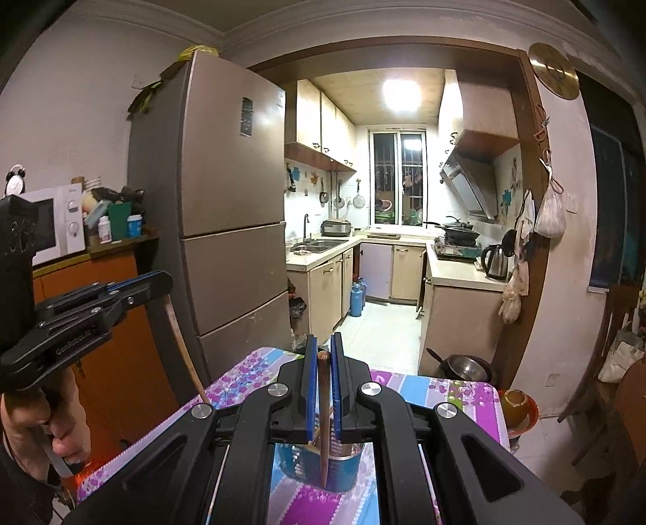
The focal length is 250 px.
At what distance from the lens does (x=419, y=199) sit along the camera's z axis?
10.093 ft

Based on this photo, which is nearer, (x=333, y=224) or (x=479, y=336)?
(x=479, y=336)

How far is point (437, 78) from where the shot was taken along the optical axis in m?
1.41

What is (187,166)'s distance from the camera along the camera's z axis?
2.151 feet

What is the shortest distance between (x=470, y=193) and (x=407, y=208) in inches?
54.50

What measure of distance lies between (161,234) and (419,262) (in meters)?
2.55

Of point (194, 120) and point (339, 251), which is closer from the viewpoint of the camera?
point (194, 120)

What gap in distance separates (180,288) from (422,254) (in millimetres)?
2498

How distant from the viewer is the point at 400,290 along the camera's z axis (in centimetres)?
290.5

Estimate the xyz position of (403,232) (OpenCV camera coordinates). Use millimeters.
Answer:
(1109, -586, 3205)

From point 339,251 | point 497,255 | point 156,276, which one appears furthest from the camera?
point 339,251

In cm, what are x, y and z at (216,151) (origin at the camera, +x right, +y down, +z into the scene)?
(-36.9, -43.4, 73.7)

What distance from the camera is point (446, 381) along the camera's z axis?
0.60 m

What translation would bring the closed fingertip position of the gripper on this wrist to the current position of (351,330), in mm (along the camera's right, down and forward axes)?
(286, 501, 2272)

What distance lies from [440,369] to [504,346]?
439 mm

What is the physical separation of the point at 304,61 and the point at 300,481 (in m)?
1.76

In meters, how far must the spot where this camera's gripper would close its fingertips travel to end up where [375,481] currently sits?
0.41

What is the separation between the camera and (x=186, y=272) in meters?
0.74

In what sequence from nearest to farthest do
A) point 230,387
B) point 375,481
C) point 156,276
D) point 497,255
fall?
point 156,276, point 375,481, point 230,387, point 497,255

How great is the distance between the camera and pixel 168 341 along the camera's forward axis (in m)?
0.91

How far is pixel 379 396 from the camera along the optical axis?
73 millimetres

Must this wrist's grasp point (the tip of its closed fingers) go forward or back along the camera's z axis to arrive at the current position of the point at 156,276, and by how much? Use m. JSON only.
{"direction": "forward", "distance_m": 0.025}

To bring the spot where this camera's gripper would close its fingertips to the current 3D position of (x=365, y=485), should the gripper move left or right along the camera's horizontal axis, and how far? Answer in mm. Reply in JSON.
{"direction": "right", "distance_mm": 78}

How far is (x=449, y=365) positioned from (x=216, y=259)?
1313 mm

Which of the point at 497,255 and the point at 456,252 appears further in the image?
the point at 456,252

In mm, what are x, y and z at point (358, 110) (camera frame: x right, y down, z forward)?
(423, -1910, 2405)

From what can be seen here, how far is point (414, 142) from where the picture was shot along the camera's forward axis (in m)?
2.85
